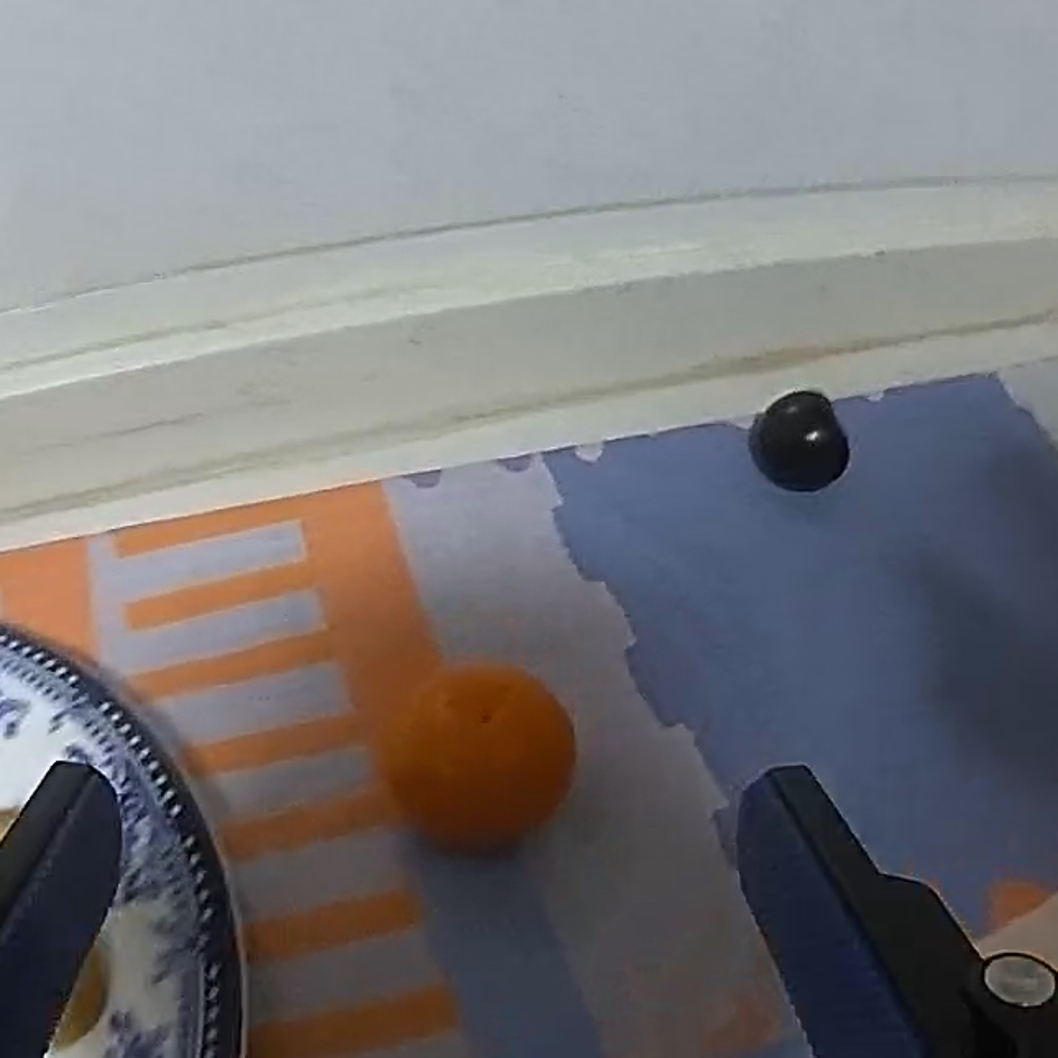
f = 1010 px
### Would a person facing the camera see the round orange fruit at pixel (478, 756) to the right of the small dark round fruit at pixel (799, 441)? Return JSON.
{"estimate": "yes"}

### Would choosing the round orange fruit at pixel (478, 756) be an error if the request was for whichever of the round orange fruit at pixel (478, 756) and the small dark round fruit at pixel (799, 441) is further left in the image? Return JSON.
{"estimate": "no"}

